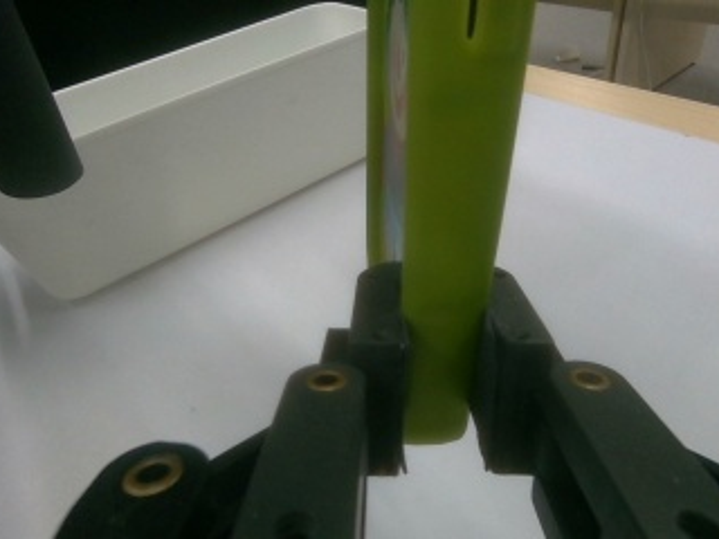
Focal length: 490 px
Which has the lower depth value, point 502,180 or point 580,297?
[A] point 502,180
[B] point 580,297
[A] point 502,180

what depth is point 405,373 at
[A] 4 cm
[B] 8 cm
[B] 8 cm

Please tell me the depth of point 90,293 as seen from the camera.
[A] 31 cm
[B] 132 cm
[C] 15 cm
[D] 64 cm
[A] 31 cm

